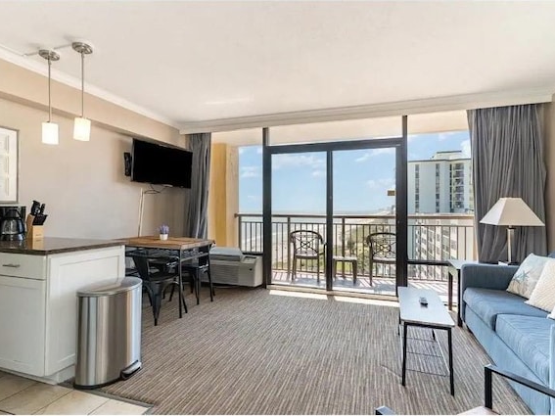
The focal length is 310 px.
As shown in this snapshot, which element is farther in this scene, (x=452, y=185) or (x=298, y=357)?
(x=452, y=185)

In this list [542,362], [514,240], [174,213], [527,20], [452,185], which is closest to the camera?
[542,362]

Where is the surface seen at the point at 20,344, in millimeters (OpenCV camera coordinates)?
(-1698, 898, 2030)

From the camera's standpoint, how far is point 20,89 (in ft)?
8.86

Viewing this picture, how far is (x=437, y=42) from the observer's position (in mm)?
2394

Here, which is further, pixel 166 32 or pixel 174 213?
pixel 174 213

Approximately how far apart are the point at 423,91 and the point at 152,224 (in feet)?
13.2

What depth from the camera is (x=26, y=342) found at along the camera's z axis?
79.2 inches

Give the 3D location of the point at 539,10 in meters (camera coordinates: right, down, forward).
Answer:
(1.71, -1.29, 1.99)

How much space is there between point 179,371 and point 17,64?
2.92 meters

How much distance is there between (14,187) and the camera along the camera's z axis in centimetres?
281

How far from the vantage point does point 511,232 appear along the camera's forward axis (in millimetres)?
3301

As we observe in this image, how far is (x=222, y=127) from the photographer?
4.72 metres

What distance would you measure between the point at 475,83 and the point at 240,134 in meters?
3.32

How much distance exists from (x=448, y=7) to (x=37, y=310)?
3.29m

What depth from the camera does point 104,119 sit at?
3549 mm

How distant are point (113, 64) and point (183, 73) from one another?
0.62 m

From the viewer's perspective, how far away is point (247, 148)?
5175mm

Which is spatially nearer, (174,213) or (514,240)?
(514,240)

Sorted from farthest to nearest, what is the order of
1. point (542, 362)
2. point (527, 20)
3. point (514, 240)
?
point (514, 240) > point (527, 20) > point (542, 362)

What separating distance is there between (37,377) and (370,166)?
404 cm

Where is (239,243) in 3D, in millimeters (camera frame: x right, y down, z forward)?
(-688, 637, 5543)

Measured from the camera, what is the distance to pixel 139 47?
2.50 meters
